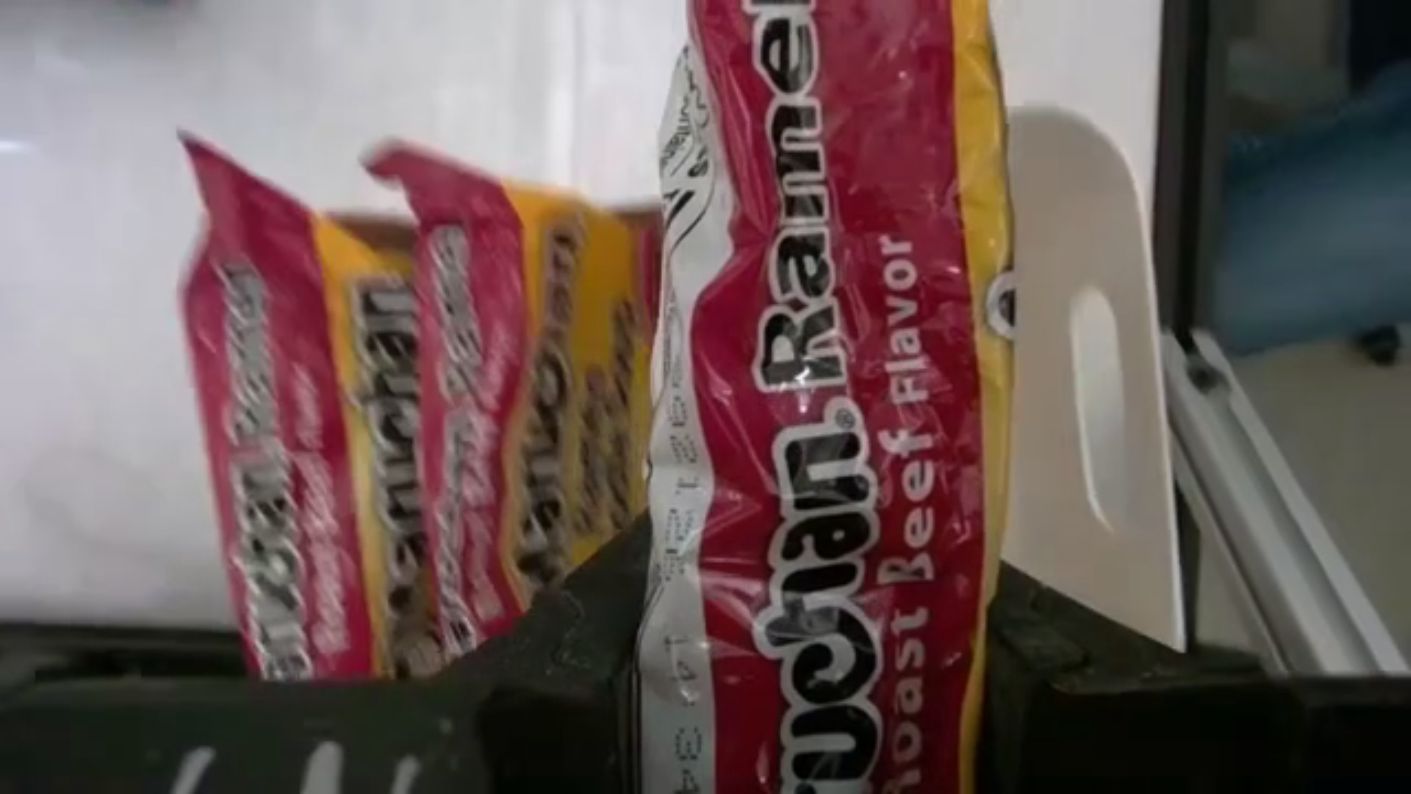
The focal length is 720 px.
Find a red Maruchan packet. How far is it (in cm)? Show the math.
Position in the image: (830, 448)
Edges: (660, 390), (1006, 405)
Size in pixels = sqrt((1006 - 660)^2 + (405 - 390)^2) = 346 px
True size: about 3.0 cm
Depth = focal length * true size / size in pixels = 720 * 3.0 / 346 = 6.2 cm
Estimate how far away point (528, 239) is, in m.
0.138
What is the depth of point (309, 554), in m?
0.139
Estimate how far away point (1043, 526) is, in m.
0.176
